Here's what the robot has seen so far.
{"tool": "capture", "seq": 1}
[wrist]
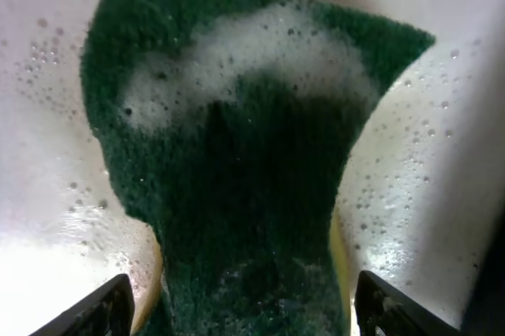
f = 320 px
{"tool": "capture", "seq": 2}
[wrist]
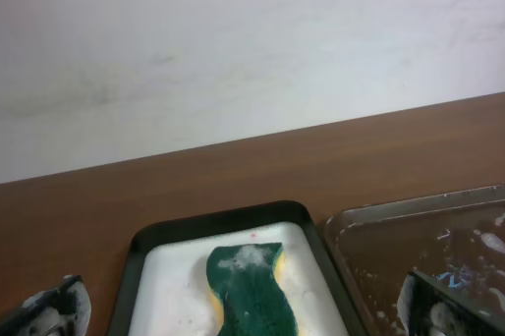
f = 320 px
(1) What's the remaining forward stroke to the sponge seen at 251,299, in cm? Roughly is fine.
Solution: Roughly 12cm.
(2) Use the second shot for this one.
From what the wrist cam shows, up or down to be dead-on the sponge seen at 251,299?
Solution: Down.
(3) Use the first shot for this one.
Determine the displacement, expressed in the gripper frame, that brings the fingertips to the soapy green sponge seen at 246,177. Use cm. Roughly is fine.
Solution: Right 0cm / up 3cm / forward 1cm.
